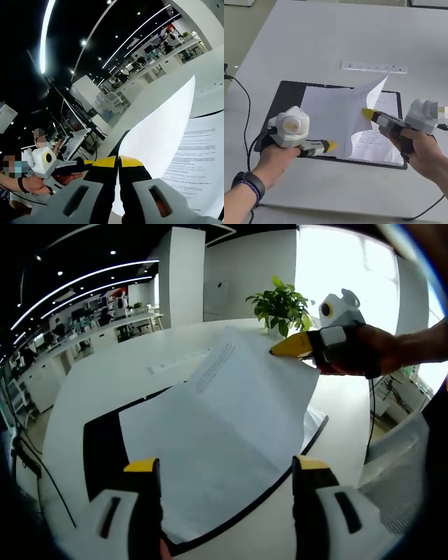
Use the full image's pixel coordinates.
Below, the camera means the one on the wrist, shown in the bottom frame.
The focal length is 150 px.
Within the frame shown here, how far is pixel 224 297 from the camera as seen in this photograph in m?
2.745

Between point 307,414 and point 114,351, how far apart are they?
897mm

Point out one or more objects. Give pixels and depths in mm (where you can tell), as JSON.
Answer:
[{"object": "potted plant", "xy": [280, 304], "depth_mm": 667}, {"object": "page", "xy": [230, 406]}]

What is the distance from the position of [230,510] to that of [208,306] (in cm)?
380.8

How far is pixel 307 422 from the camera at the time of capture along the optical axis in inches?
9.99

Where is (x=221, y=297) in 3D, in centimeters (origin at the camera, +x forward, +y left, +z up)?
(277.2, 7.9, 208.5)

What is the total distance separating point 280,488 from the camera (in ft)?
0.557

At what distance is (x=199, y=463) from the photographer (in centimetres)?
19.9

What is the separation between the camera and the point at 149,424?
9.98 inches

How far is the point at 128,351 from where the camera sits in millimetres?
586

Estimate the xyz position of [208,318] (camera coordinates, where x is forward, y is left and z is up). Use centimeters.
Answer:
(339.3, 44.5, 186.6)

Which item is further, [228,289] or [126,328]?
[126,328]

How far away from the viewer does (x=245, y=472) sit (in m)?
0.186

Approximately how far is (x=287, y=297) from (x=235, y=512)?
0.905m

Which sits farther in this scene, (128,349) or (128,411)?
(128,349)

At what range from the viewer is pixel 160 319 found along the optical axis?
2.602 meters

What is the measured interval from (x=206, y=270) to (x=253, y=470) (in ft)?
13.413

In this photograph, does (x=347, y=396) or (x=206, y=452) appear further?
(x=347, y=396)
